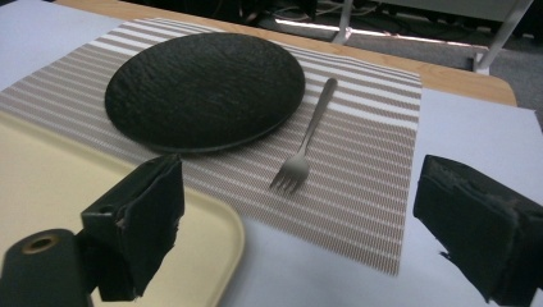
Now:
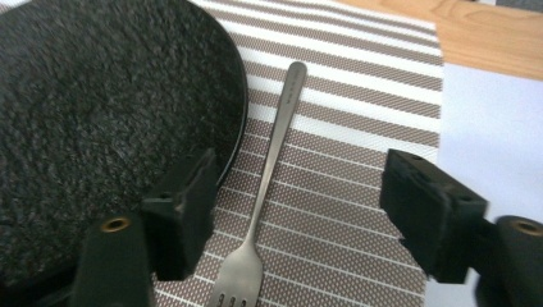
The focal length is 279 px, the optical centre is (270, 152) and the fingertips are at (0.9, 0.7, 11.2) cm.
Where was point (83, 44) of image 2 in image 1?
[210, 58]
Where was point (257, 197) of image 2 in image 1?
[306, 136]
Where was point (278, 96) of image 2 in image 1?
[320, 93]
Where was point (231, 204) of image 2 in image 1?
[289, 137]
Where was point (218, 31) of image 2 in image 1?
[288, 56]
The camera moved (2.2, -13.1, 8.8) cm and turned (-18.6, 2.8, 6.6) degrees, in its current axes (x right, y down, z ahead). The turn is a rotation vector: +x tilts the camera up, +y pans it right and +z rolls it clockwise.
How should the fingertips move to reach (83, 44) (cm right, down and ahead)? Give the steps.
Match in image 1: (210, 58)
Lens distortion: small
Corrected for the turn = (210, 58) rotated by (18.6, -2.8, -6.6) degrees = (164, -51)
Disparity in y = -51 - 44 = -95 px
Pixels from centre = -51 - 152 = -203 px
Depth = (focal length · move down - pixels from centre · move ahead) / disparity = (279 · (-13.1) - (-203) · 8.8) / (-95) = (-3654.9 - (-1786.4)) / (-95) = -1868.5 / (-95) = 19.7 cm
Right of the camera ≈ -13.4 cm
Down from the camera ≈ -7.7 cm
From the fingertips = (right, down, depth) - fingertips = (-13.4, -7.7, 19.7) - (0.9, 0.7, 11.2) = (-14.3, -8.4, 8.5) cm
Between the fingers? no
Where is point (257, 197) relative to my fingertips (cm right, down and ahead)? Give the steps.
Match in image 1: (306, 136)
Lens distortion: small
Corrected for the turn = (306, 136) rotated by (18.6, -2.8, -6.6) degrees = (287, 37)
Disparity in y = 37 - 197 = -160 px
Pixels from centre = 37 - 152 = -115 px
Depth = (focal length · move down - pixels from centre · move ahead) / disparity = (279 · (-13.1) - (-115) · 8.8) / (-160) = (-3654.9 - (-1012)) / (-160) = -2642.9 / (-160) = 16.5 cm
Right of the camera = (x - centre x) · depth / focal length = (257 - 270) · 16.5 / 279 = -0.8 cm
Down from the camera = (y - centre y) · depth / focal length = (197 - 152) · 16.5 / 279 = 2.7 cm
From the fingertips = (right, down, depth) - fingertips = (-0.8, 2.7, 16.5) - (0.9, 0.7, 11.2) = (-1.7, 2.0, 5.3) cm
Between the fingers? no
